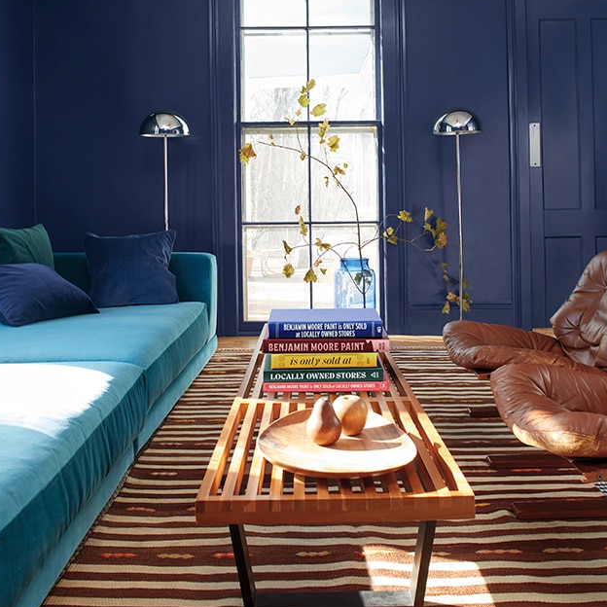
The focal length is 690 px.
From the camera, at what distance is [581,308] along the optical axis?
2.90 m

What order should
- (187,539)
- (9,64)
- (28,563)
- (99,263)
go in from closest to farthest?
1. (28,563)
2. (187,539)
3. (99,263)
4. (9,64)

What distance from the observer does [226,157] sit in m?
5.28

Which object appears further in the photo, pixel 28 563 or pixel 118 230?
pixel 118 230

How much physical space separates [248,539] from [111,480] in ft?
1.35

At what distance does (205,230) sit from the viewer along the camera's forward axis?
5.31 m

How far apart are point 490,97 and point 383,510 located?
475 cm

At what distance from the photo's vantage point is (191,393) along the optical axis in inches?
138

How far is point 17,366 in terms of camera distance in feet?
7.14

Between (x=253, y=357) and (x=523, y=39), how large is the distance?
4200 millimetres

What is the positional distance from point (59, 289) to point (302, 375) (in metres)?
1.91

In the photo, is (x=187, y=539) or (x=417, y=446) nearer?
(x=417, y=446)

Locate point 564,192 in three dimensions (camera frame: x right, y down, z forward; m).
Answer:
(2.01, -0.86, 5.34)

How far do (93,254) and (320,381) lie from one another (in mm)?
2540

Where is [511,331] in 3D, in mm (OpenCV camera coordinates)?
(920, 123, 3075)

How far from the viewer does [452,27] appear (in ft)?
17.4

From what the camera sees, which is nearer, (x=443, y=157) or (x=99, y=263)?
(x=99, y=263)

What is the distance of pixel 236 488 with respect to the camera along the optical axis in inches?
48.4

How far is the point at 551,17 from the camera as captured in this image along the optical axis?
5299 mm

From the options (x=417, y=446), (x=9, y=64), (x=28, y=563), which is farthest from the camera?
(x=9, y=64)

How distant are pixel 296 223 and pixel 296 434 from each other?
4.08 m

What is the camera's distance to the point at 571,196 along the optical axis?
5.34 m

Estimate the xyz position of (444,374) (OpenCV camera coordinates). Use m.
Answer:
(0.80, 0.40, 3.96)
